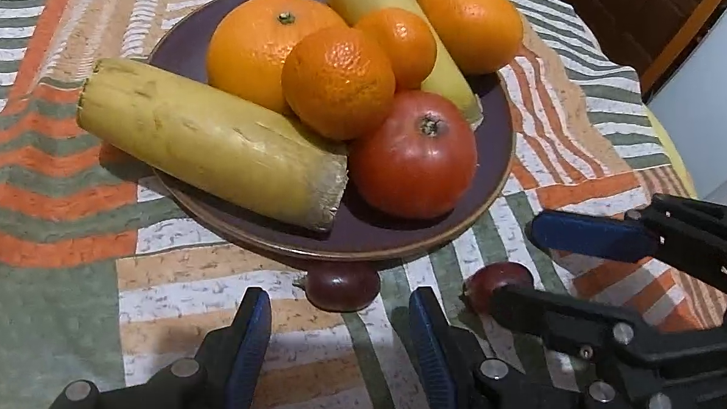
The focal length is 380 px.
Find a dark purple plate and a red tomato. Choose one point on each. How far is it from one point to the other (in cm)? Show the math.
Dark purple plate: pixel (495, 150), depth ≈ 17.3 cm
Red tomato: pixel (414, 159), depth ≈ 12.3 cm
Offset in the image plane ≈ 5.3 cm
Depth offset = 17.3 − 12.3 = 5.0 cm
Total distance = √(offset in the image plane² + depth offset²) = √(5.3² + 5.0²) = 7.3 cm
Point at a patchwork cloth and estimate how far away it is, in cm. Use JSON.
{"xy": [35, 174], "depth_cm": 13.6}
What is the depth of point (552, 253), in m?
0.157
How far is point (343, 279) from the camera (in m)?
0.129
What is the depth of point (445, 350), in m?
0.085
